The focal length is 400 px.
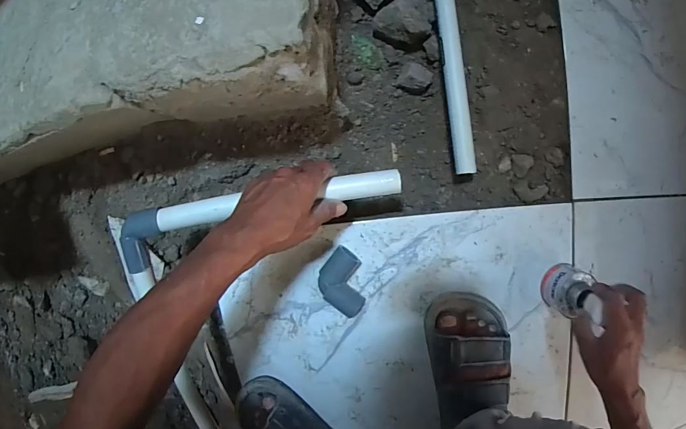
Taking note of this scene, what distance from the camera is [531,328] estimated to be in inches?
20.17

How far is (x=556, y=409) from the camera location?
1.716 feet

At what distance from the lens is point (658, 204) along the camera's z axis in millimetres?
481

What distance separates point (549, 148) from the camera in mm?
503

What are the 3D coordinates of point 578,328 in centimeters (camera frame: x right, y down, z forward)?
(26.1, 12.9, 38.1)

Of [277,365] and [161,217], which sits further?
[277,365]

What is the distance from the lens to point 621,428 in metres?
0.303

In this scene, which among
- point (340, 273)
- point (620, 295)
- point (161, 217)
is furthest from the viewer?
point (340, 273)

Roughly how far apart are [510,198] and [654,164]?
9.69 inches

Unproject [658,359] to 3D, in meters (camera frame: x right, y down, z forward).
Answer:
(0.543, 0.255, 0.507)

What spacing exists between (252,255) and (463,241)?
0.940 ft

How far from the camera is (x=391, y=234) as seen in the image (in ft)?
1.656

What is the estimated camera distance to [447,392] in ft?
1.566

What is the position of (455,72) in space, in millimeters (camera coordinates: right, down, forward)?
(135, -186, 480)

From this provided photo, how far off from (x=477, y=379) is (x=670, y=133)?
0.488 m

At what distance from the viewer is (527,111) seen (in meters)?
0.501

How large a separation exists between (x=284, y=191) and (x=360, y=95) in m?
0.246

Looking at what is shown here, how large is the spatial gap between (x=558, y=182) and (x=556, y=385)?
32.6 cm

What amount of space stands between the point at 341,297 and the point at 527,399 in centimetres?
33.8

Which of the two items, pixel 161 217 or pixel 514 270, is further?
pixel 514 270

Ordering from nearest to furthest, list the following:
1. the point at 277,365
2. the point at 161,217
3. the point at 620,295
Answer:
1. the point at 620,295
2. the point at 161,217
3. the point at 277,365

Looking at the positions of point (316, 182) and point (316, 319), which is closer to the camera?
point (316, 182)

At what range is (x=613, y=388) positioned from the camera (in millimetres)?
326
